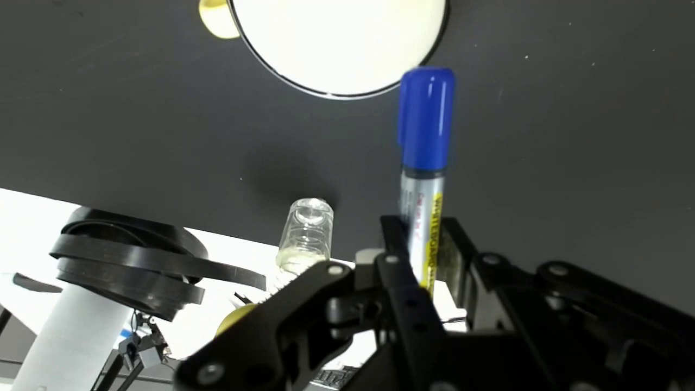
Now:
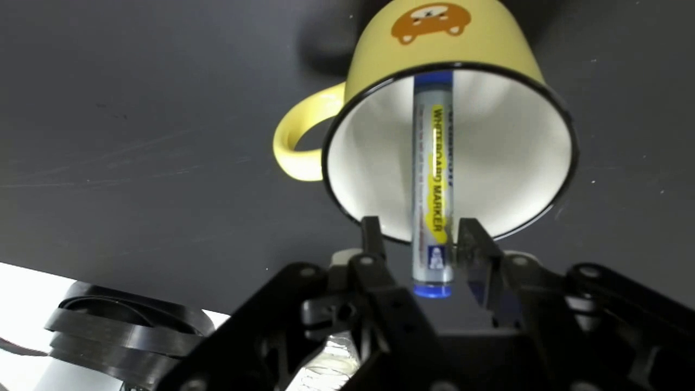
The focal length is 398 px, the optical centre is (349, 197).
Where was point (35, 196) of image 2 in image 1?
[18, 112]
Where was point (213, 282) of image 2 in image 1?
[194, 197]
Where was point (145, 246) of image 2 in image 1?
[127, 161]
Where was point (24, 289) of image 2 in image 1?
[28, 217]
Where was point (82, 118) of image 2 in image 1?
[44, 22]
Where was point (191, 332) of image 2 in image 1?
[184, 253]
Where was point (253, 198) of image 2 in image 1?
[213, 99]
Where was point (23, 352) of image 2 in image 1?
[40, 288]
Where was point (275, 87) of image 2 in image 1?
out of view
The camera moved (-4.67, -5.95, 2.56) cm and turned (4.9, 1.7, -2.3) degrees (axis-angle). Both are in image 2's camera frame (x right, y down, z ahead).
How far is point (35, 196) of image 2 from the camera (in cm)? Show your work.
Match in image 1: (18, 112)
Lens distortion: small
Without the rotation = (18, 112) rotated by (-4.9, -1.7, 2.3) degrees = (6, 132)
Disparity in y = 132 - 196 = -64 px
Pixels from centre = 132 - 197 = -65 px
Depth = (focal length × move down - pixels from centre × move ahead) / disparity = (398 × (-5.95) - (-65) × 2.56) / (-64) = (-2368.1 - (-166.4)) / (-64) = -2201.7 / (-64) = 34.4 cm
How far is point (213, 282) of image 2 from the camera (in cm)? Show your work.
Match in image 1: (194, 197)
Lens distortion: small
Without the rotation = (194, 197) rotated by (-4.9, -1.7, 2.3) degrees = (179, 225)
Disparity in y = 225 - 282 = -57 px
Pixels from centre = 225 - 197 = 28 px
Depth = (focal length × move down - pixels from centre × move ahead) / disparity = (398 × (-5.95) - 28 × 2.56) / (-57) = (-2368.1 - 71.68) / (-57) = -2439.78 / (-57) = 42.8 cm
